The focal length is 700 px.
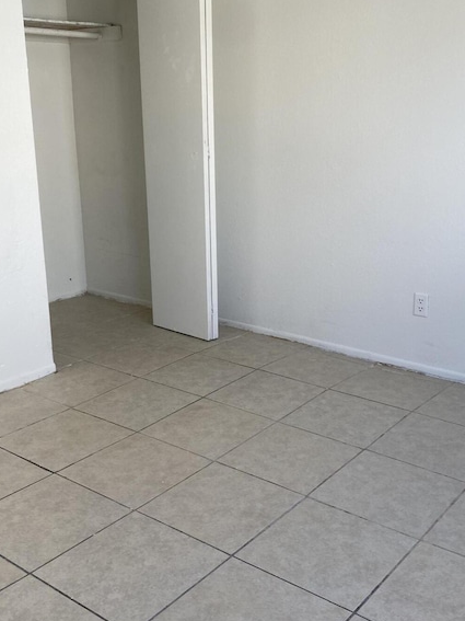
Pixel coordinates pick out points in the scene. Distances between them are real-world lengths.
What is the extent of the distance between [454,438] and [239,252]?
5.74 feet

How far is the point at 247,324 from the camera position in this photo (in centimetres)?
411

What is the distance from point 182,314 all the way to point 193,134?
1.00 m

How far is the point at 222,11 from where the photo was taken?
375 centimetres

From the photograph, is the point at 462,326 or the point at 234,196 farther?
the point at 234,196

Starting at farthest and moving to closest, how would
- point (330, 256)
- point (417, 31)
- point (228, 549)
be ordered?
point (330, 256) → point (417, 31) → point (228, 549)

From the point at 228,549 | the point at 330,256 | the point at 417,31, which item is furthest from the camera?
the point at 330,256

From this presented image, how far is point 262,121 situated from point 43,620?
270 centimetres

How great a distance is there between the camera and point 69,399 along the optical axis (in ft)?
10.5

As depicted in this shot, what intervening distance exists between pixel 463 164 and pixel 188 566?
2079 millimetres

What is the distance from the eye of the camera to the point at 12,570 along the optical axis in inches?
79.6

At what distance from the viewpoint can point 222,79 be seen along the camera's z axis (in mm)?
3849

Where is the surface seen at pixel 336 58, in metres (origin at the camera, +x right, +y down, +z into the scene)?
(0.50, -1.21, 3.37)

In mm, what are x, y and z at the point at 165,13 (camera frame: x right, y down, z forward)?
(-338, -1509, 3603)

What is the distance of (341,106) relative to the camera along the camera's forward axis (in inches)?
134

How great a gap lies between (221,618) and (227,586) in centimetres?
12

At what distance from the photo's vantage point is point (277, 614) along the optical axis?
1.81m

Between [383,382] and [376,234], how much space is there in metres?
0.72

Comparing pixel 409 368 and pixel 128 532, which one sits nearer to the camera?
pixel 128 532

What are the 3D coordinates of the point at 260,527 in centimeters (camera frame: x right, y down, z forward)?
(9, 67, 219)

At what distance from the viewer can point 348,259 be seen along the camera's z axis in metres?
3.57

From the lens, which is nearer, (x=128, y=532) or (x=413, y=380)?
(x=128, y=532)

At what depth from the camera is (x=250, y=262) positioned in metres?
4.00
